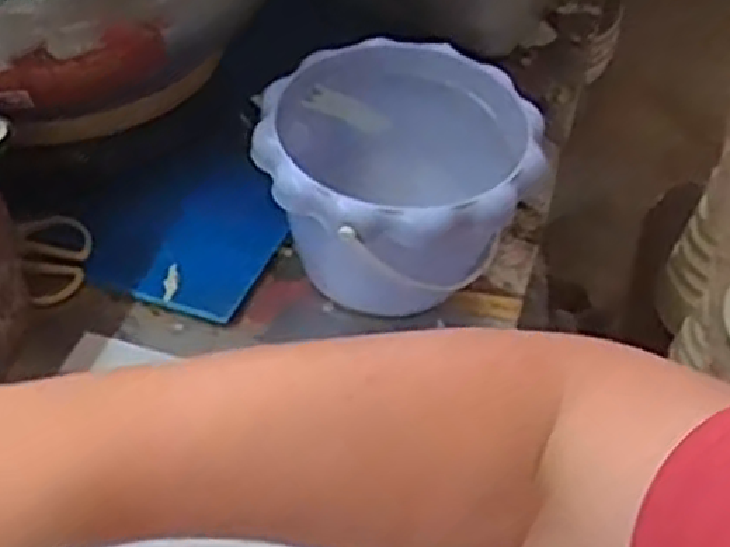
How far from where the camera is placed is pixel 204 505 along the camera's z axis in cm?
32.9

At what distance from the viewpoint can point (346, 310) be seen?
1.985 feet

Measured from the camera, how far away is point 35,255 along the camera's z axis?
604mm

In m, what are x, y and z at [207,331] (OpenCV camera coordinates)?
(-0.095, 0.035, 0.590)

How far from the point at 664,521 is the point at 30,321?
420mm

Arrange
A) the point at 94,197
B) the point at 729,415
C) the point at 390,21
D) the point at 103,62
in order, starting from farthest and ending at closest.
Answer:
the point at 390,21 → the point at 94,197 → the point at 103,62 → the point at 729,415

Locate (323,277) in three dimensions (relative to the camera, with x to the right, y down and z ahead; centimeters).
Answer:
(-2.5, 0.2, 60.3)

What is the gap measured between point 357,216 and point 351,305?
4.23 inches

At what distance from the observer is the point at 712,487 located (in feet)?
0.918

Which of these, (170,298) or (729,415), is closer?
(729,415)

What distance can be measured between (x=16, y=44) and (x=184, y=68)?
10.1cm

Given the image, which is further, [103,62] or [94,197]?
[94,197]

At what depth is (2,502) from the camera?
31.1cm

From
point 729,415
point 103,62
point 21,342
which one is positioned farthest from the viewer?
point 21,342

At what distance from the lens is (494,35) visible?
29.83 inches

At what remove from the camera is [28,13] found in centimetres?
48.9

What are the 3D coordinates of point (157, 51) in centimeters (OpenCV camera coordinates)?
(-11.0, -11.9, 52.3)

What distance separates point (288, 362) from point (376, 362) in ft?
0.100

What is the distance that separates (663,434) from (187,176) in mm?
419

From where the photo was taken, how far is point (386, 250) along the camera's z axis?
1.700 feet

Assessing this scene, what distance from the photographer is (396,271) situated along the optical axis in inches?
20.93

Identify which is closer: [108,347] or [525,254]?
[108,347]

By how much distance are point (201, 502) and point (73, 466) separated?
0.143 feet
